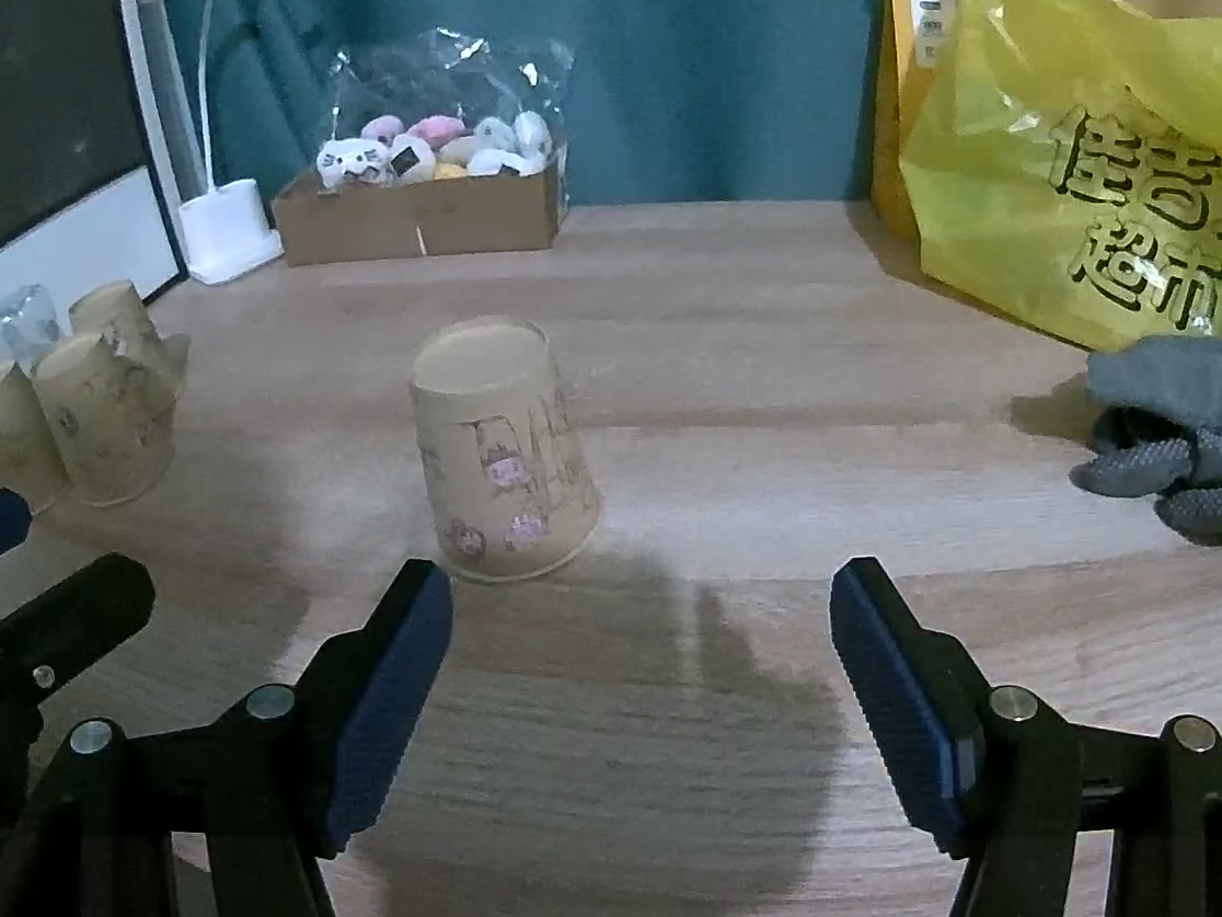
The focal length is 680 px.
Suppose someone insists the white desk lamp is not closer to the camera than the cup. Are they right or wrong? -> right
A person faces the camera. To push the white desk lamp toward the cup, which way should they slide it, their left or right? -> left
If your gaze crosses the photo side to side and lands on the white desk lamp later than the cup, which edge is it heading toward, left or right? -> left
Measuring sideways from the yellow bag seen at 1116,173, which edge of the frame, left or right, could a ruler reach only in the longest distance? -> left
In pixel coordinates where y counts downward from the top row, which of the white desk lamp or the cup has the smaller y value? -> the white desk lamp
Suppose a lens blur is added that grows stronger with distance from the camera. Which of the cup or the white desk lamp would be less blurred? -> the cup
